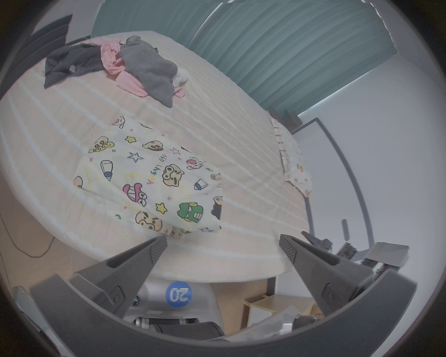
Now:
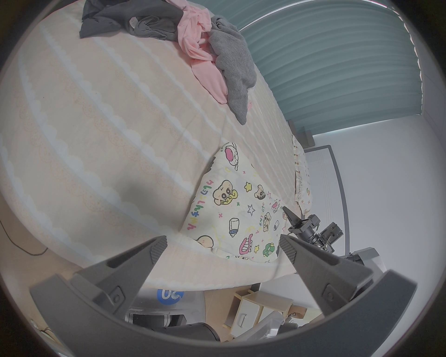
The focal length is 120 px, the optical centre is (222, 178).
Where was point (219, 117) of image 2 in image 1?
[137, 106]
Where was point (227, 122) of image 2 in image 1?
[146, 108]
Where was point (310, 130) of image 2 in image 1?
[294, 111]
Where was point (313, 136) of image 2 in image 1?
[298, 115]
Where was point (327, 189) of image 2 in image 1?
[326, 162]
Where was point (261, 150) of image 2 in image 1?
[202, 125]
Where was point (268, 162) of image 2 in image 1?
[217, 137]
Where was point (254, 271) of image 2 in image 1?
[201, 261]
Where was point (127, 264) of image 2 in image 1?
on the gripper
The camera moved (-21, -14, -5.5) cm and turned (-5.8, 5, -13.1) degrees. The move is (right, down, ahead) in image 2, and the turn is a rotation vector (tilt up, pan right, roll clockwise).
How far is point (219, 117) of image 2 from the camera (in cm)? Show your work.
In image 1: (137, 106)
Lens distortion: too large to triangulate
Estimated depth ≈ 28.8 cm
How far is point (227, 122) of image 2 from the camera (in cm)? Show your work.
In image 1: (146, 108)
Lens distortion: too large to triangulate
Estimated depth ≈ 30.8 cm
